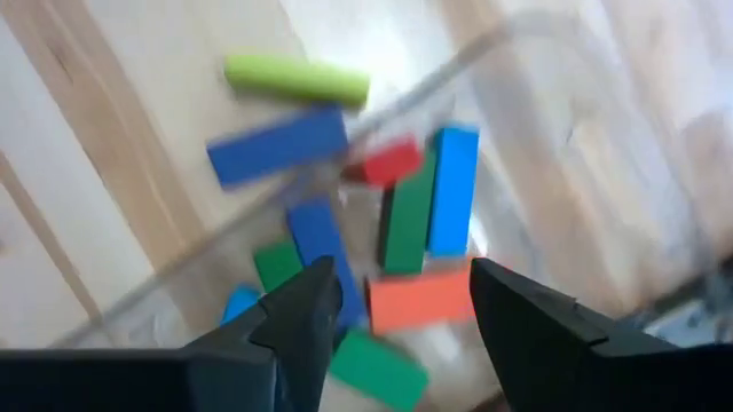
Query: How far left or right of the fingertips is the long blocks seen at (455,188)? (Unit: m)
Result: 0.038 m right
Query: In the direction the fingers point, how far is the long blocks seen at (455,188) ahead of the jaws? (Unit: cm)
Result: 11.7 cm
